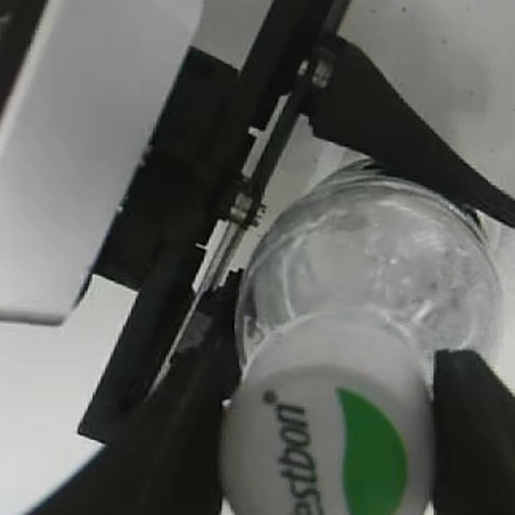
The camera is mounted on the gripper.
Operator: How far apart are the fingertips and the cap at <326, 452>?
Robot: 0.8 in
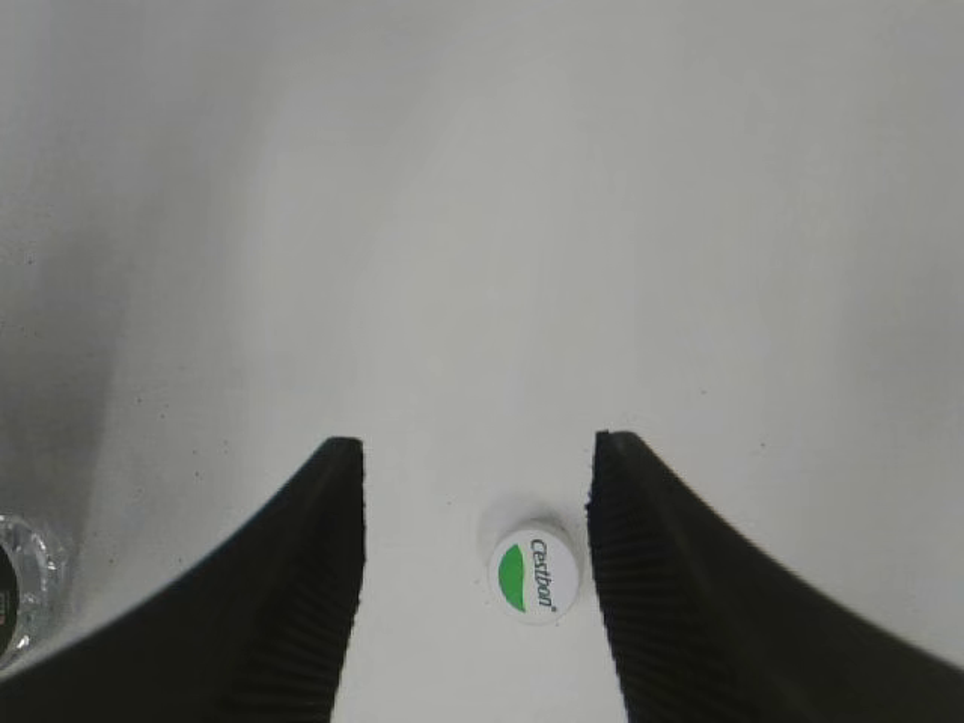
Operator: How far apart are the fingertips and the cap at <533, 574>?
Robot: 5.3 in
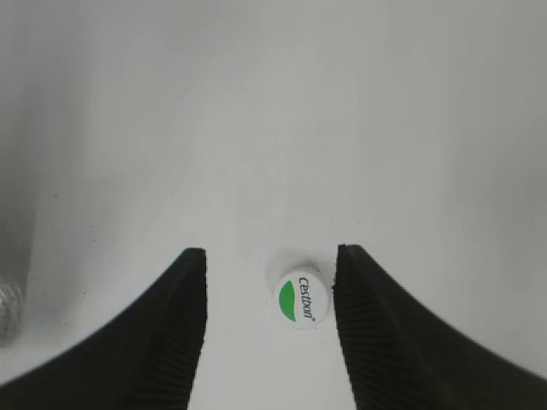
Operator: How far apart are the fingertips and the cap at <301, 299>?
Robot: 4.1 in
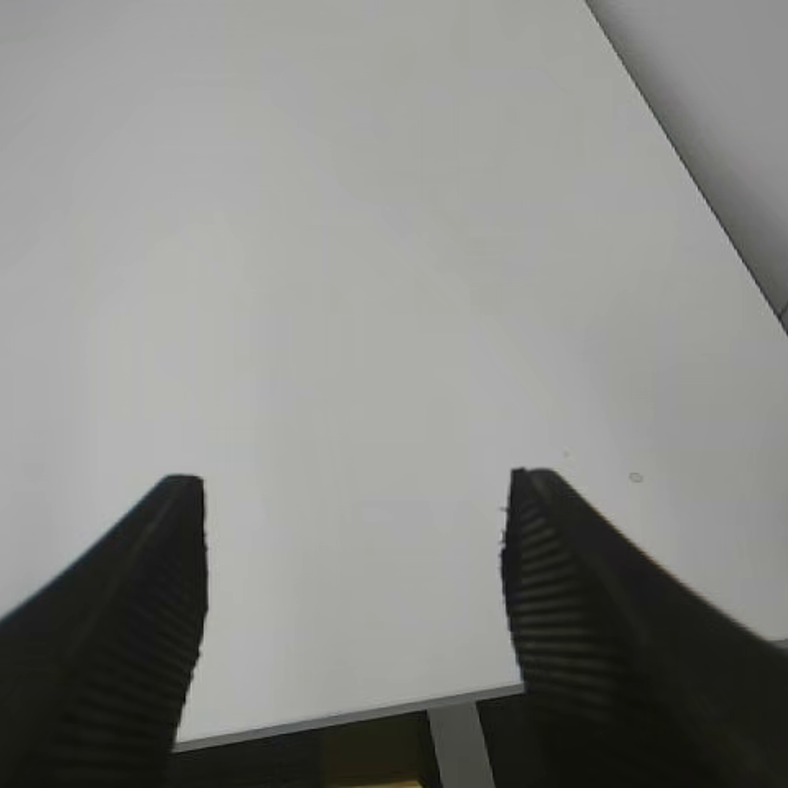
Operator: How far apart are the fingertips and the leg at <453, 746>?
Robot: 12.5 in
